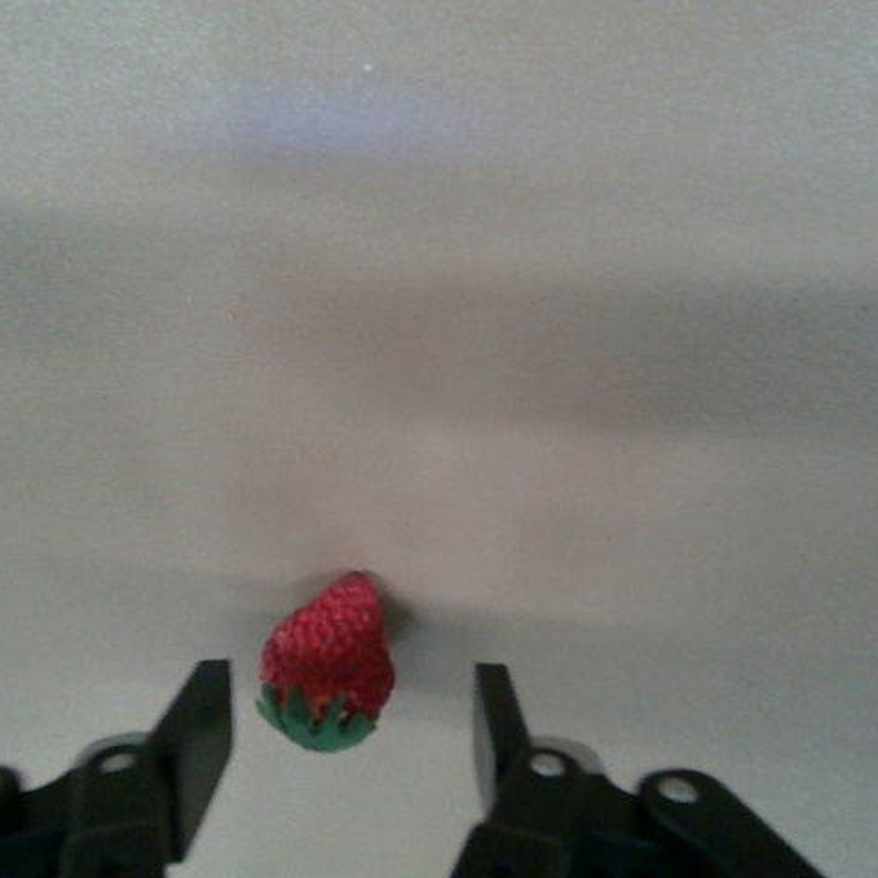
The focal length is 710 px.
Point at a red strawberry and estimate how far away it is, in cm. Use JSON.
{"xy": [328, 672], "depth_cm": 15.4}
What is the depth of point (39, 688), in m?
0.193
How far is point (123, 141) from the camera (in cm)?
14.1
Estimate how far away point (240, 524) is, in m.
0.169
